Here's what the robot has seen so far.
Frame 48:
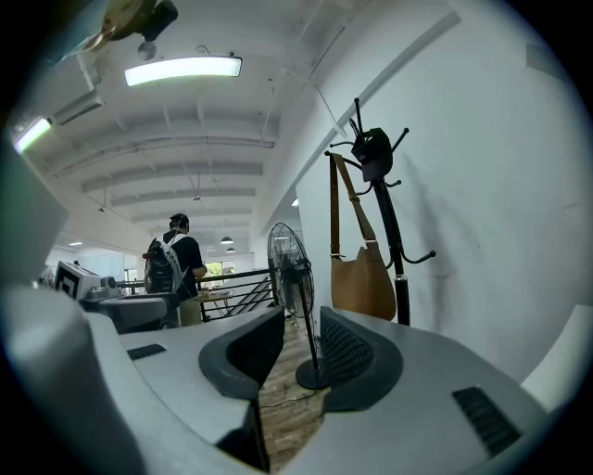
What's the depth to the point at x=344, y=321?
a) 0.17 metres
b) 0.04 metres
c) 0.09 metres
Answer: c
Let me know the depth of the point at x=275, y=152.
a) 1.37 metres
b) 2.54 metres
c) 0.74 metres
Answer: b
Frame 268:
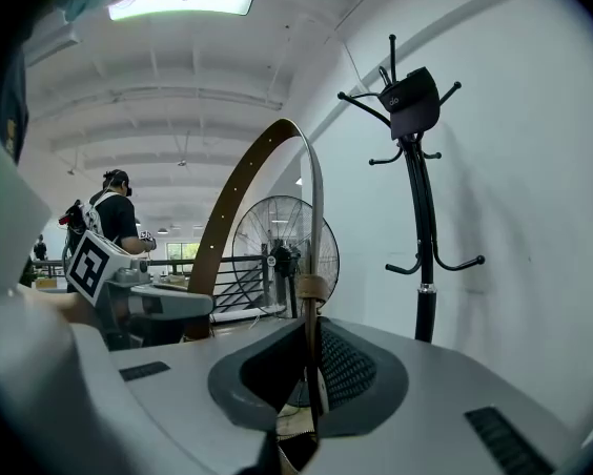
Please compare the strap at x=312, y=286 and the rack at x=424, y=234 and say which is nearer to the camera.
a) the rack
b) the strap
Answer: b
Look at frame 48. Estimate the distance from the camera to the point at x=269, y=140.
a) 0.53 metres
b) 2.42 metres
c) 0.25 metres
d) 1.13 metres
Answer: b
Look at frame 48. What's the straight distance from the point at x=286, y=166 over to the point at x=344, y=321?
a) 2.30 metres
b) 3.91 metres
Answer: a
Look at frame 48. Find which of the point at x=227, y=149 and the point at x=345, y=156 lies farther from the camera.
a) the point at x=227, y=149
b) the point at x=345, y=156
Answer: a
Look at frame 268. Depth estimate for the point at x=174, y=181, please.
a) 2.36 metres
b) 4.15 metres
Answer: b
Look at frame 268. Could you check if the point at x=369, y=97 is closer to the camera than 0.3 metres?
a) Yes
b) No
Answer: b
